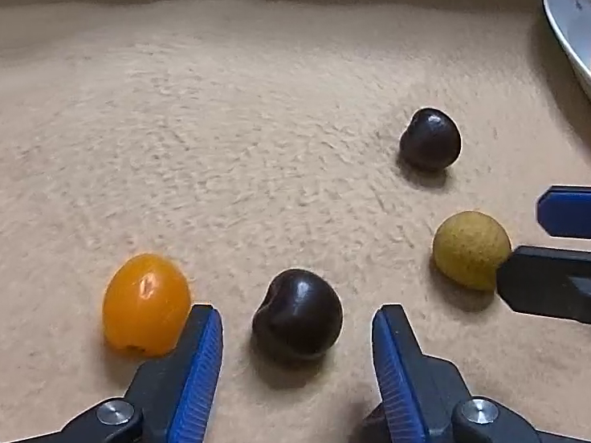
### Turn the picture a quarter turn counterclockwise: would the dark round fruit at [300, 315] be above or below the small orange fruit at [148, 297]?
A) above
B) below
A)

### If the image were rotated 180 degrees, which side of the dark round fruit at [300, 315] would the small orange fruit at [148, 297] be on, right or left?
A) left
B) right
B)

